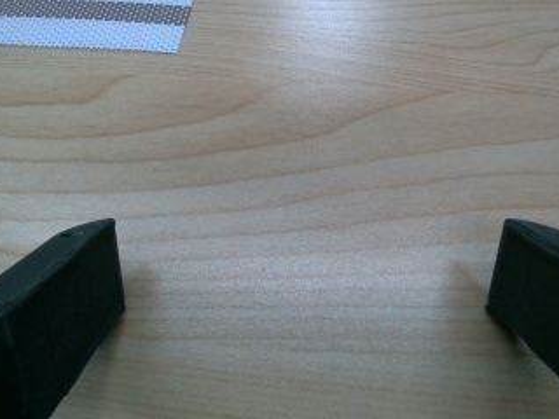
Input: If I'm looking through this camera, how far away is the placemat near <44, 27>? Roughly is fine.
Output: The placemat near <44, 27> sits about 0.15 m away.
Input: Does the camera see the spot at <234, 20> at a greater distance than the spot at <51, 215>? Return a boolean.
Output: true
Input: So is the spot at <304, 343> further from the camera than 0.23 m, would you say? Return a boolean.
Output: false
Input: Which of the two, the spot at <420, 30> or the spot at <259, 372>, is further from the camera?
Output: My answer is the spot at <420, 30>.
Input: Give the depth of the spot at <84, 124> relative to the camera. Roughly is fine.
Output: Depth: 0.13 m.
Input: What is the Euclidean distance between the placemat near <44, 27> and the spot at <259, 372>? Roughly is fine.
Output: About 0.15 m apart.
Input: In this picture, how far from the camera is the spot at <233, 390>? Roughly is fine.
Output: Depth: 0.10 m.
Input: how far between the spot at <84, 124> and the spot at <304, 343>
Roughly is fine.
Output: Best guess: 0.10 m.
